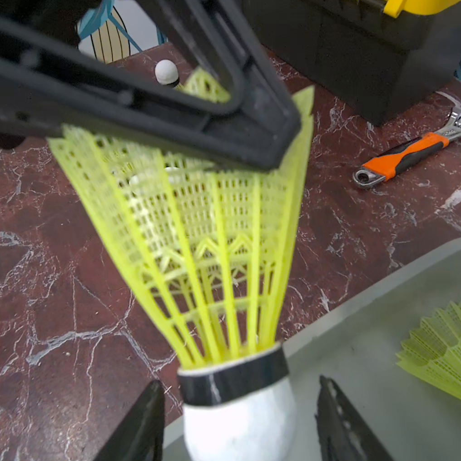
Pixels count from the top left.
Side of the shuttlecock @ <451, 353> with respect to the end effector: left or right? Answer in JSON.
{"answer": "right"}
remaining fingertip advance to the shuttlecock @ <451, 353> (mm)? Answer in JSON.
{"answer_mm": 76}
